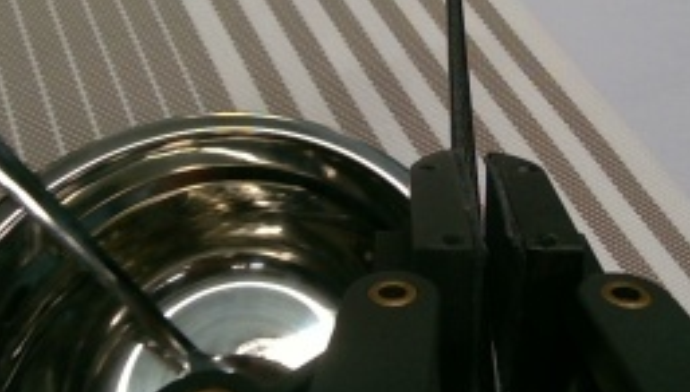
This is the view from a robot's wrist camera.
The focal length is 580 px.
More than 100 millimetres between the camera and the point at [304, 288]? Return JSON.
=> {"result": true}
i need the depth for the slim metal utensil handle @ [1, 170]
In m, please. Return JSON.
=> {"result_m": 0.155}
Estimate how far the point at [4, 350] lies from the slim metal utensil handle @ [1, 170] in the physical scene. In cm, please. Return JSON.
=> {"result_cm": 4.4}
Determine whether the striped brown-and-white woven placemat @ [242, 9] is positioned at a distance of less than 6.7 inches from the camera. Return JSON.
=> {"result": false}
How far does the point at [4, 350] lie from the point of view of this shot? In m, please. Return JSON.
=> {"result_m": 0.157}
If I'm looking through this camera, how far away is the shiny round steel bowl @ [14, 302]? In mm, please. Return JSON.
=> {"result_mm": 159}
